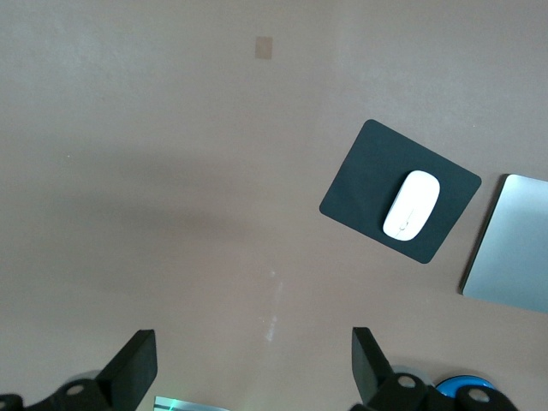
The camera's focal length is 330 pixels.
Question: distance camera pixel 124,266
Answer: approx. 566 mm

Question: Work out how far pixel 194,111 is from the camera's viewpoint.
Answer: approx. 498 mm

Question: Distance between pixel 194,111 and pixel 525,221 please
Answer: approx. 539 mm

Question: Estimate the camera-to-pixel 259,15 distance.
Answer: approx. 464 mm

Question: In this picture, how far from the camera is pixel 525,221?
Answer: approx. 515 mm

